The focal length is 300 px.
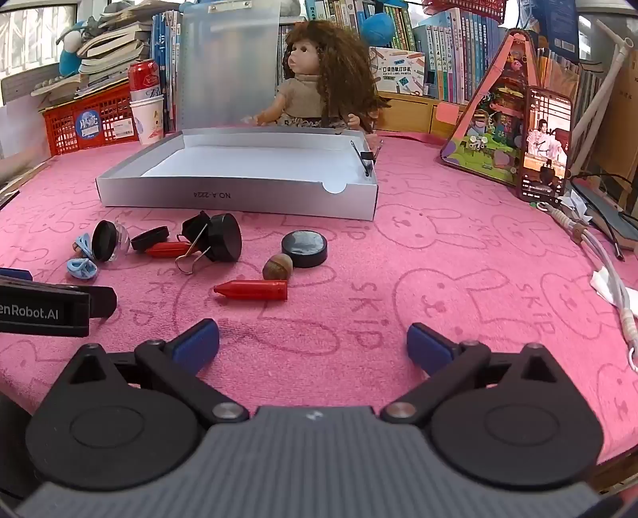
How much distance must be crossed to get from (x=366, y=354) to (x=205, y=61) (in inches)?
25.61

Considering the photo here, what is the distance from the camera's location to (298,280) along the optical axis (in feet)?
0.654

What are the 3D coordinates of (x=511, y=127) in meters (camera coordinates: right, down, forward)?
(0.299, -0.193, 0.351)

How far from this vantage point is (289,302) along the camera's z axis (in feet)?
0.597

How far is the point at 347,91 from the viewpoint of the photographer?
1.408ft

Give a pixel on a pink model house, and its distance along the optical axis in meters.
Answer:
(491,124), 0.366 meters

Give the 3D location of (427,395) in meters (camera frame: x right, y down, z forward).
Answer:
(0.027, 0.034, 0.062)

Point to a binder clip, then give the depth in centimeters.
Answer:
[367, 157], 31.2 centimeters

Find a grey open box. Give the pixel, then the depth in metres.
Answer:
(239, 199), 0.262 metres

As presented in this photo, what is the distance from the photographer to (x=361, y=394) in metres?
0.132

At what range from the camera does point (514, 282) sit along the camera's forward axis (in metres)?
0.201

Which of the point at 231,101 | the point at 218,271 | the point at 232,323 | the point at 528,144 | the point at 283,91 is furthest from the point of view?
the point at 231,101

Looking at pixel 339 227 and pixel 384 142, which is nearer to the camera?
pixel 339 227

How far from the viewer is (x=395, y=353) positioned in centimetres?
15.2

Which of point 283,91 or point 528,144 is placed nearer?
point 528,144

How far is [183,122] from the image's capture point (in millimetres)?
567

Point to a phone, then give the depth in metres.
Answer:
(544, 146), 0.302 metres

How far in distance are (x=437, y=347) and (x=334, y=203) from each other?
0.176 metres

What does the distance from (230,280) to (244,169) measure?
212 millimetres

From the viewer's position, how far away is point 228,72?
0.526m

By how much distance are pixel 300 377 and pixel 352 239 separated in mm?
131
